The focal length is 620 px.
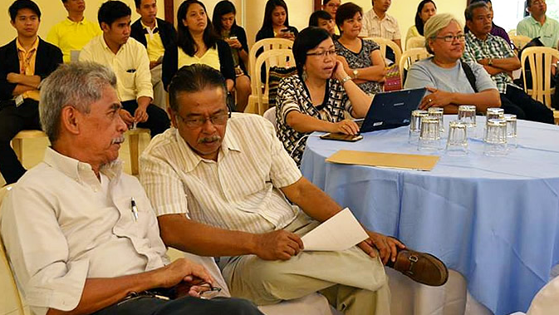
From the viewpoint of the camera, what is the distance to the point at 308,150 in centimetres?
256

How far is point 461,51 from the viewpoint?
344cm

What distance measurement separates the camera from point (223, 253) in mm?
1886

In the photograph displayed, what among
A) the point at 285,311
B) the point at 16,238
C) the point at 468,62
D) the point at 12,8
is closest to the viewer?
the point at 16,238

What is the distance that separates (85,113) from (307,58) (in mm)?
1542

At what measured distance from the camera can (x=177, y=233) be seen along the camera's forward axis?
6.21 feet

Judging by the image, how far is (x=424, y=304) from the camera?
2.08 meters

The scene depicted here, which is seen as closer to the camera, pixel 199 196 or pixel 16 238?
pixel 16 238

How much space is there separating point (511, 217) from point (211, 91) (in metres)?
1.05

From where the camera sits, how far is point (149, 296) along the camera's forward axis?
155 cm

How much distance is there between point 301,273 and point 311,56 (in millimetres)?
1439

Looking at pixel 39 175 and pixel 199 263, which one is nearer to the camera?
pixel 39 175

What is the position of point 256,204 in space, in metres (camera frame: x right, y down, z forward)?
(-0.08, 0.16, 2.13)

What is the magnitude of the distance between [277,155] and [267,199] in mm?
157

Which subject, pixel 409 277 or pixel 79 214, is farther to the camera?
pixel 409 277

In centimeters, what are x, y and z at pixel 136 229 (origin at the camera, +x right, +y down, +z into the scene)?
(-40, 20, 174)

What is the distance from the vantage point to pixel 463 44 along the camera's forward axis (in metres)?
3.45

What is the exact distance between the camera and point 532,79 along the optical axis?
5.42 metres

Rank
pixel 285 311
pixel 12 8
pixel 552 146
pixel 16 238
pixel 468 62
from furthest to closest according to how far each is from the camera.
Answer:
pixel 12 8 > pixel 468 62 > pixel 552 146 > pixel 285 311 > pixel 16 238

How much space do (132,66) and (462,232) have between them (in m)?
3.23

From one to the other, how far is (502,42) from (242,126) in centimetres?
332

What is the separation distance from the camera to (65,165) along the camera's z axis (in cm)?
164

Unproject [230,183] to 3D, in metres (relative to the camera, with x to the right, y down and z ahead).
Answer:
(-0.16, 0.09, 2.09)
